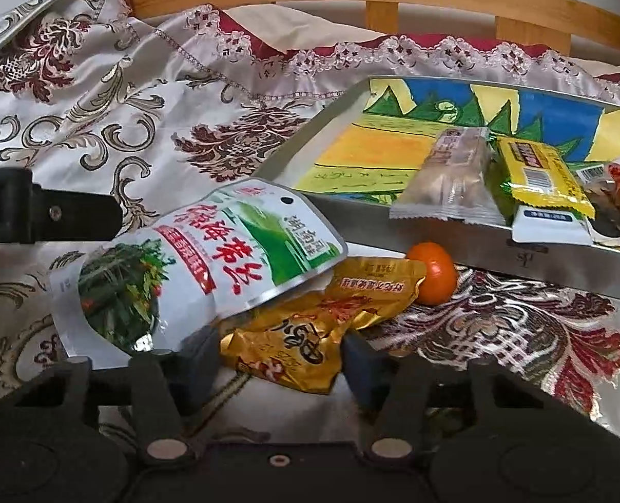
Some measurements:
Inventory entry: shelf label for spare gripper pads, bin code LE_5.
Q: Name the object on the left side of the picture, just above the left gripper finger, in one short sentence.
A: It is a white food pouch with red and green printing and a picture of green vegetables.
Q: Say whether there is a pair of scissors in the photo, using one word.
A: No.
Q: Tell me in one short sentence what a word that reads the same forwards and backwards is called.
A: It is called a palindrome.
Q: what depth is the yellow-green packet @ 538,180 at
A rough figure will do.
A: 0.19m.
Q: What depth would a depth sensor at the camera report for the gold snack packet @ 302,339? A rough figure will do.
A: 0.15m.
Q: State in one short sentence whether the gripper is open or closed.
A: The gripper is open, with a gap between its two fingers.
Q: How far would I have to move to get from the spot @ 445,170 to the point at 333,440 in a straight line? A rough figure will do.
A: 0.15m.
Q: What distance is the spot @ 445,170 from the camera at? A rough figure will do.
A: 0.20m.
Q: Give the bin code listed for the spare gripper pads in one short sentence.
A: The bin code for the spare gripper pads is LE_5.
